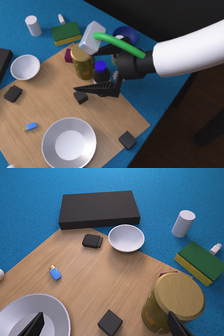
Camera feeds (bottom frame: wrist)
### Looking at this photo, what's the depth of the USB stick @ (55, 273)? Reply in plain English.
Measured from the camera, the USB stick @ (55, 273) is 33.9 centimetres away.

### Would the sponge @ (200, 263) be more than 80 centimetres from the camera in this shot? Write 1 for yes and 0 for no.
0

### Check the photo: how much farther is the cylinder @ (183, 223) than the can @ (173, 299)? Reply in plain English.
The distance from the camera to the cylinder @ (183, 223) exceeds that to the can @ (173, 299) by 19.1 centimetres.

### Could you estimate how far the block @ (110, 323) is from the camera? Reply in plain English.
The z-distance from the camera to the block @ (110, 323) is 25.7 centimetres.

### The bowl @ (126, 238) is how far from the camera? Reply in plain English.
From the viewpoint of this photo, the bowl @ (126, 238) is 41.0 centimetres away.

